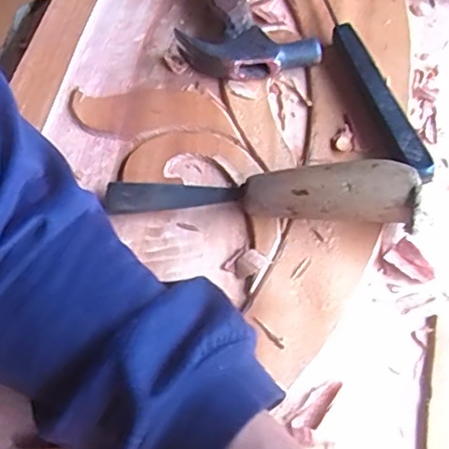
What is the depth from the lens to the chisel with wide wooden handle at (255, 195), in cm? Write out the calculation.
Edge pixels: (107, 185), (418, 197)
Real size across the line of sight ≈ 20.0 cm
Size in the image = √((418 - 107)² + (197 - 185)²) = 311 px
Focal length ≈ 570 px
Distance from the camera = focal length × real size / size in the image = 570 × 20.0 / 311 = 36.7 cm
